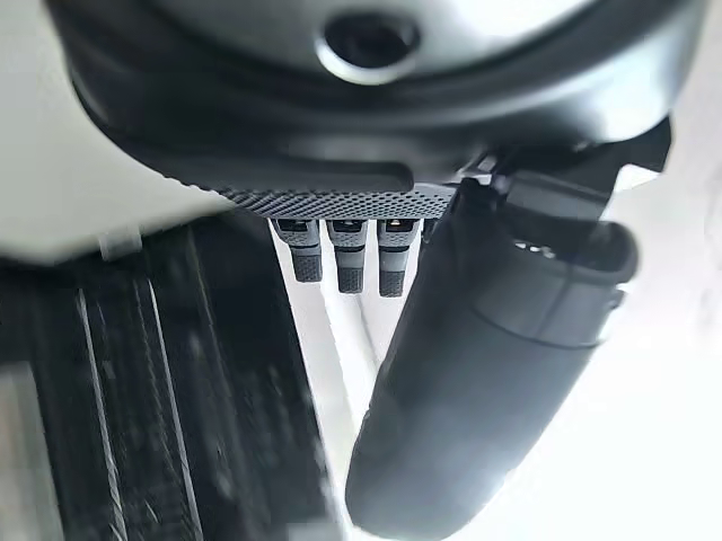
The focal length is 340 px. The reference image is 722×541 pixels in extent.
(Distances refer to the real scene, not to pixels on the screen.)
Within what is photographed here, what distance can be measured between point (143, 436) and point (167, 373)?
3.39 inches

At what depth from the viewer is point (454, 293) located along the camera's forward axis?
65mm

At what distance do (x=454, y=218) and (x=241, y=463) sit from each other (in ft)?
1.52

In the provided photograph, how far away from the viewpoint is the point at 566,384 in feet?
0.22

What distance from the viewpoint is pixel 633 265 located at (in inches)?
2.24

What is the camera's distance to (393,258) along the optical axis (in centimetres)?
16.8

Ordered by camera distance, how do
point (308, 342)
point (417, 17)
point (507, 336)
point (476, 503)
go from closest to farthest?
1. point (417, 17)
2. point (507, 336)
3. point (476, 503)
4. point (308, 342)

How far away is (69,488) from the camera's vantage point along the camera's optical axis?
0.43 metres

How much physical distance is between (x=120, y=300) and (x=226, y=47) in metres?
0.53

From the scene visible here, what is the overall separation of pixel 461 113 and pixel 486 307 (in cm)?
3.2

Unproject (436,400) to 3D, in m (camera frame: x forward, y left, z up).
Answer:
(0.072, -0.013, -0.025)

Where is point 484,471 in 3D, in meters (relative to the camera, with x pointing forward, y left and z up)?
(0.078, -0.024, -0.043)

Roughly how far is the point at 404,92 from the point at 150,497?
1.863ft

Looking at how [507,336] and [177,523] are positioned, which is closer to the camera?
[507,336]

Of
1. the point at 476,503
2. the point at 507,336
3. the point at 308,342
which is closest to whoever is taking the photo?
the point at 507,336

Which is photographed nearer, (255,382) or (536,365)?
(536,365)

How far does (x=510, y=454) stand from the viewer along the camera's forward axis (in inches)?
2.94

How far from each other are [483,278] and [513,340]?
0.01 m

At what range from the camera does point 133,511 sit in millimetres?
428

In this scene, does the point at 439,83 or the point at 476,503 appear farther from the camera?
the point at 476,503

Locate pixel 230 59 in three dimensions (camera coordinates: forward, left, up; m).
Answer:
(0.043, 0.019, 0.028)

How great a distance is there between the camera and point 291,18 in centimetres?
3.9

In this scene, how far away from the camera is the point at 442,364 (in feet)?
0.23
